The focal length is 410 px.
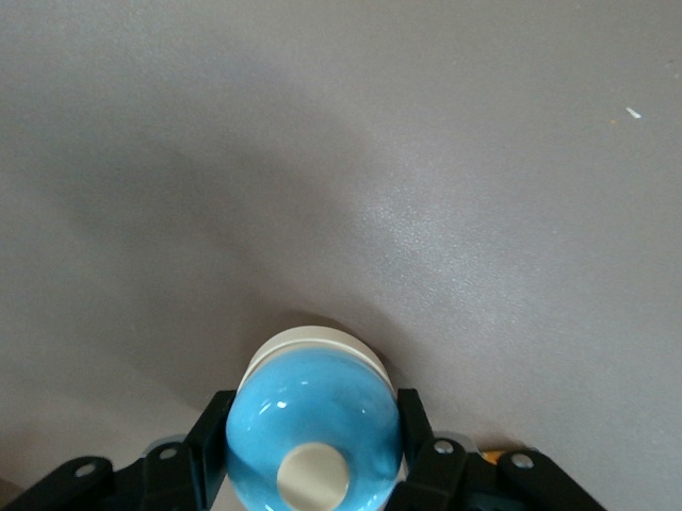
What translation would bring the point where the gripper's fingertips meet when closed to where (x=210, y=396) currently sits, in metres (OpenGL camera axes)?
(-0.042, 0.004, 0.000)

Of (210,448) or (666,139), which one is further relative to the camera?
(666,139)

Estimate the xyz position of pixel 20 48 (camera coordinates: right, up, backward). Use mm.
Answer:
(-112, 73, -142)

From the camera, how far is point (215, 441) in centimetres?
12.8

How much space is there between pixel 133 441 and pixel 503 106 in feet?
0.642

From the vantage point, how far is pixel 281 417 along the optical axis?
125 mm

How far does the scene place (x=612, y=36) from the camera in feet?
0.501

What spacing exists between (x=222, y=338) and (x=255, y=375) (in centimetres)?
2.8

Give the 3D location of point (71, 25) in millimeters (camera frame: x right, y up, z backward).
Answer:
(-95, 81, -142)

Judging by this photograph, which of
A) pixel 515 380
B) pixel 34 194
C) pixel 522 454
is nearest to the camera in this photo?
pixel 522 454

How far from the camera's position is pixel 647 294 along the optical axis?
0.168m

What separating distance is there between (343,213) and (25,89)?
0.121 m

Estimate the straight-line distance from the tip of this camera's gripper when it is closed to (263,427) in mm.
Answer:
41

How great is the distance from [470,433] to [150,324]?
0.137 metres

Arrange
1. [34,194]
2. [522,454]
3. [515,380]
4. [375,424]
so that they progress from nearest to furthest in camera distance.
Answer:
[522,454] < [375,424] < [34,194] < [515,380]

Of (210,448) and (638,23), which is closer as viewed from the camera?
(210,448)

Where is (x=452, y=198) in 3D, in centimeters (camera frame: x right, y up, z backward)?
(4.2, 2.2, -15.8)

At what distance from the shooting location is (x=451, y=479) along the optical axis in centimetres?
9.8

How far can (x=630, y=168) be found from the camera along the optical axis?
0.160 m

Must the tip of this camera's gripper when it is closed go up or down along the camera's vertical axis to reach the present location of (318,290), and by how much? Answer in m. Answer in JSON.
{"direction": "up", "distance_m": 0.047}

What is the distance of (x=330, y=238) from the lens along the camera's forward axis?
6.21 inches

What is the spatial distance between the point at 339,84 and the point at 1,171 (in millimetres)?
126

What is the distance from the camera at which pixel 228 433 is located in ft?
0.432

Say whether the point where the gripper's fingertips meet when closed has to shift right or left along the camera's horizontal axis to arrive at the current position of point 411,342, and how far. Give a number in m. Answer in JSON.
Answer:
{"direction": "right", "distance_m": 0.038}

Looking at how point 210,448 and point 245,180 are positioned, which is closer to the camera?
point 210,448

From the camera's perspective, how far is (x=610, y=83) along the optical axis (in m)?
0.155

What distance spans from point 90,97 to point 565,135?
17.6cm
